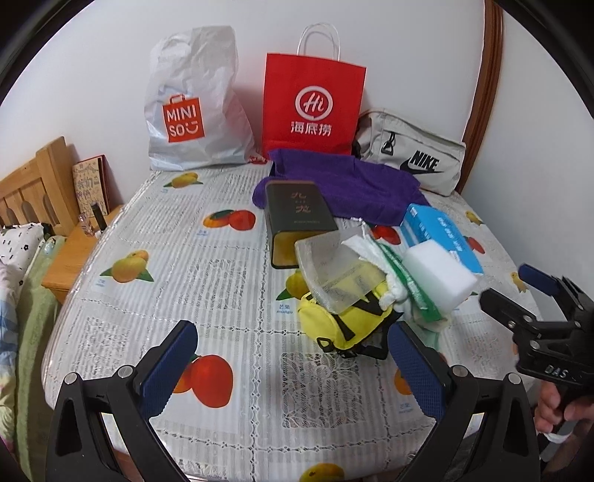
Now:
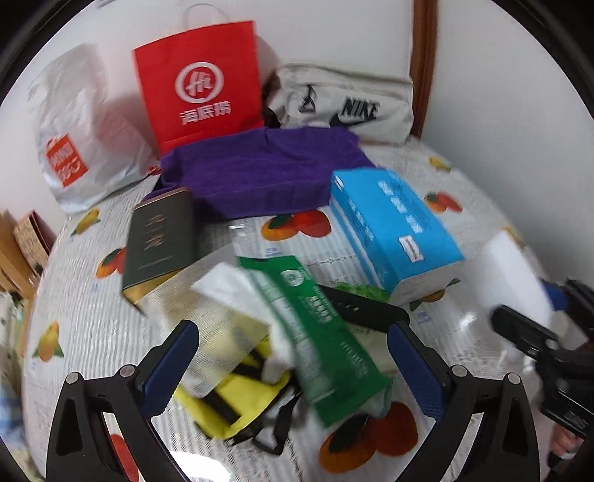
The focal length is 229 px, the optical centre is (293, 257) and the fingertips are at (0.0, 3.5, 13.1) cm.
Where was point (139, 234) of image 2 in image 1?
[286, 201]
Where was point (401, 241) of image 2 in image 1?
[450, 252]
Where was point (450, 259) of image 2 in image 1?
[476, 270]
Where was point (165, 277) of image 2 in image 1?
[314, 233]
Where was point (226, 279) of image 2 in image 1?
[361, 245]
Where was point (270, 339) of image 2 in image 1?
[388, 282]
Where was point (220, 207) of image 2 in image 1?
[330, 205]
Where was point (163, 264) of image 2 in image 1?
[313, 225]
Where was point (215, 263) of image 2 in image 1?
[352, 234]
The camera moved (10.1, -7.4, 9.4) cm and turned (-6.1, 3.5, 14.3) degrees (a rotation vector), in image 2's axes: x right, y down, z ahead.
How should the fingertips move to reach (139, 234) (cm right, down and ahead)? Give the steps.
Match in image 1: (286, 201)
Lens distortion: too large to triangulate
Depth by eye: about 18.5 cm
Right of the camera: about -14.9 cm
Down from the camera: about -2.2 cm
From the fingertips = (right, down, depth) - fingertips = (-14.9, -2.2, 18.5) - (0.0, 3.5, 13.1) = (-14.9, -5.7, 5.4) cm
Would the fingertips close on that exact spot? no
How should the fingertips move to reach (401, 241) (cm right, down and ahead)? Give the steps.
Match in image 1: (450, 252)
Lens distortion: too large to triangulate
Depth by eye: about 18.1 cm
Right of the camera: about 9.4 cm
Down from the camera: about -1.4 cm
From the fingertips = (right, down, depth) - fingertips = (9.4, -1.4, 18.1) - (0.0, 3.5, 13.1) = (9.4, -4.9, 5.0) cm
Would the fingertips close on that exact spot? no
